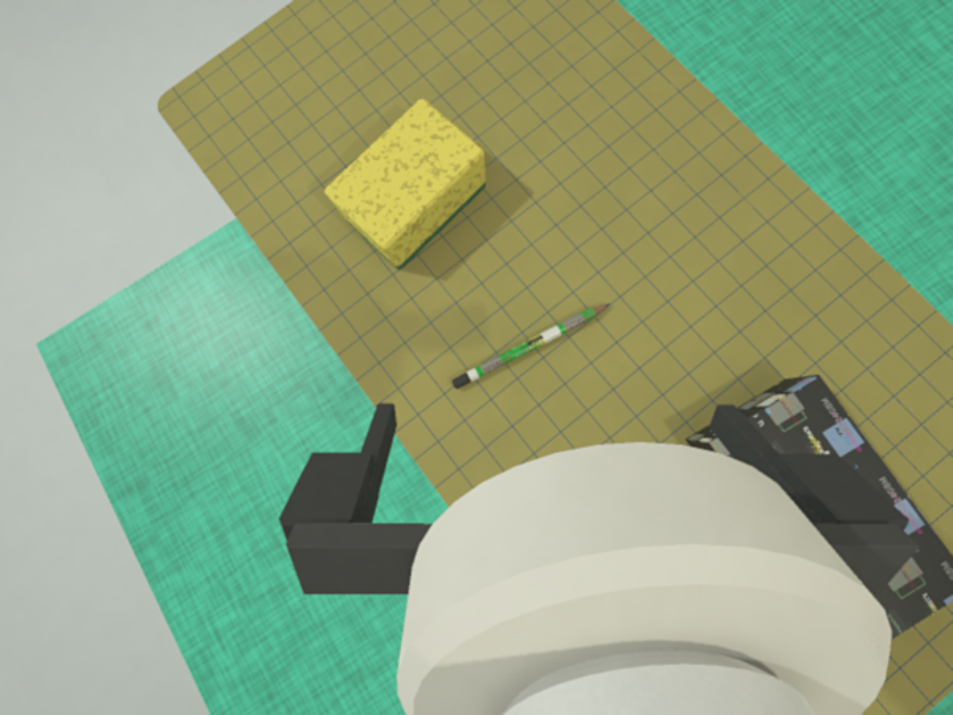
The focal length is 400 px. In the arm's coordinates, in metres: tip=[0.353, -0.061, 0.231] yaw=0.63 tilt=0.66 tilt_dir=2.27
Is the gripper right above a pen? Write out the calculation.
Pen: at (527, 346)
Spot straight below the gripper: (525, 414)
Error right in the picture ≈ 0.001 m
Error up in the picture ≈ 0.046 m
Picture right, in the arm's axes = (cos(yaw), sin(yaw)) = (cos(0.63), sin(0.63)) = (0.808, 0.589)
Picture up, in the arm's axes = (-sin(yaw), cos(yaw)) = (-0.589, 0.808)
Move = error right * picture right + error up * picture up = 0.001 * (0.808, 0.589) + 0.046 * (-0.589, 0.808) = (-0.026, 0.038) m
Goal = tip + move = (0.353, -0.061) + (-0.026, 0.038) = (0.327, -0.023) m
Distance to move = sqrt((-0.026)^2 + 0.038^2) = 0.046 m
Lined up (within 0.02 m)? 0.046 >= 0.02, so no
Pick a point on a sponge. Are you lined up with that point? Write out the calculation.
Sponge: at (409, 183)
Spot straight below the gripper: (525, 414)
Error right in the picture ≈ -0.074 m
Error up in the picture ≈ 0.147 m
Picture right, in the arm's axes = (cos(yaw), sin(yaw)) = (cos(0.63), sin(0.63)) = (0.808, 0.589)
Picture up, in the arm's axes = (-sin(yaw), cos(yaw)) = (-0.589, 0.808)
Move = error right * picture right + error up * picture up = -0.074 * (0.808, 0.589) + 0.147 * (-0.589, 0.808) = (-0.146, 0.075) m
Goal = tip + move = (0.353, -0.061) + (-0.146, 0.075) = (0.207, 0.014) m
Distance to move = sqrt((-0.146)^2 + 0.075^2) = 0.164 m
Lined up (within 0.02 m)? 0.164 >= 0.02, so no
